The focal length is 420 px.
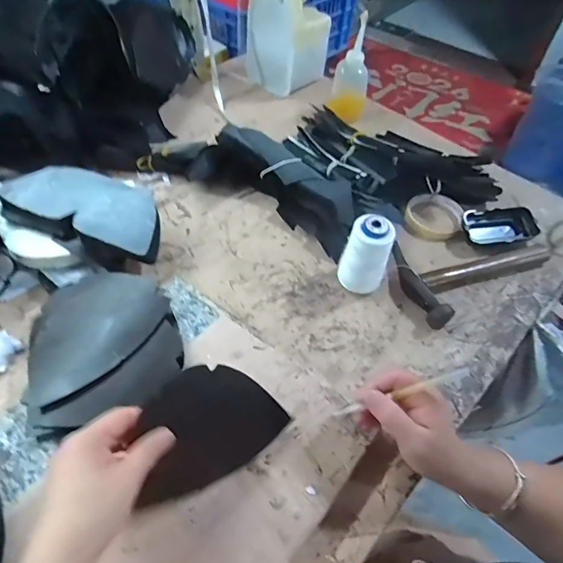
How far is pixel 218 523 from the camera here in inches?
14.46

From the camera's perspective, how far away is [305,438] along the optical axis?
0.411 m

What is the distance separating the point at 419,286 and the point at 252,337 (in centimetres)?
21.8

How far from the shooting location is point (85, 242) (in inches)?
20.48

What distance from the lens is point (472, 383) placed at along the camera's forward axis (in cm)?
47.1

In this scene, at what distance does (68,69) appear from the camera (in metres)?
0.602

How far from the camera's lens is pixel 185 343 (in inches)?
18.56

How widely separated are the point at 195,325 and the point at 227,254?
0.130m

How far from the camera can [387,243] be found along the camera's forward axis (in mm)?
478

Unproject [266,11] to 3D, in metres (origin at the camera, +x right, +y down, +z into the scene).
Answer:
(-0.027, -0.470, 0.732)

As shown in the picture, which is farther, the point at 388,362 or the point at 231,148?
the point at 231,148

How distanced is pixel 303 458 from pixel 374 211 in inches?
13.72

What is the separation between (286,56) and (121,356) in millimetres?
608

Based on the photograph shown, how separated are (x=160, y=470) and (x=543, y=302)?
0.497 m

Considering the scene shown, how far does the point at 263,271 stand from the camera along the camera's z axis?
0.564m

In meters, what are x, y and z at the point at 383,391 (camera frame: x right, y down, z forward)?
(0.090, 0.096, 0.367)

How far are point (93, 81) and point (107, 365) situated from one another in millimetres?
436

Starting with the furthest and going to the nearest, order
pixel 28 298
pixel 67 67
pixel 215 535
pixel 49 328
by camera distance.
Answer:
pixel 67 67 > pixel 28 298 > pixel 49 328 > pixel 215 535

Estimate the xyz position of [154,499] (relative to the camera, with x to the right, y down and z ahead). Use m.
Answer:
(-0.113, 0.194, 0.374)

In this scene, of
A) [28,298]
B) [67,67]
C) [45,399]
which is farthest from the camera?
[67,67]

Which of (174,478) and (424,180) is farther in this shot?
(424,180)

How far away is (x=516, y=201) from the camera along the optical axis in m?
0.662

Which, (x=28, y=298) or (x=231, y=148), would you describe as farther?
(x=231, y=148)
